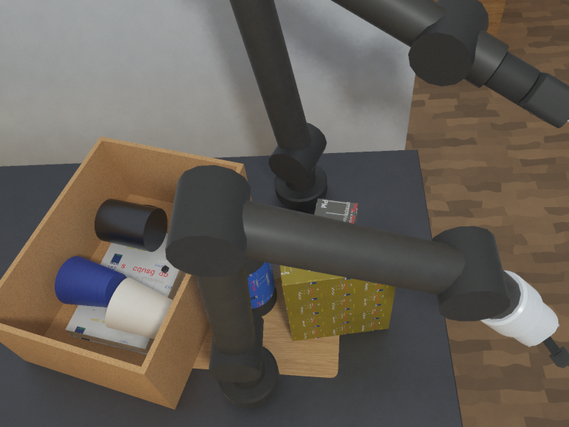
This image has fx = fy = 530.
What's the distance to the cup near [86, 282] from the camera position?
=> about 927 millimetres
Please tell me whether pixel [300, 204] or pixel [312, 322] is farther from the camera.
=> pixel [300, 204]
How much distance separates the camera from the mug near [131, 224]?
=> about 971 millimetres
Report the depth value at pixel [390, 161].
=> about 1152 millimetres
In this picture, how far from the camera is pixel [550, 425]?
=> about 1517 millimetres
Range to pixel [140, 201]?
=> about 1145 millimetres
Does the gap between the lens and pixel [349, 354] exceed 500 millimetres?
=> yes
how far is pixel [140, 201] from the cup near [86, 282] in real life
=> about 265 millimetres
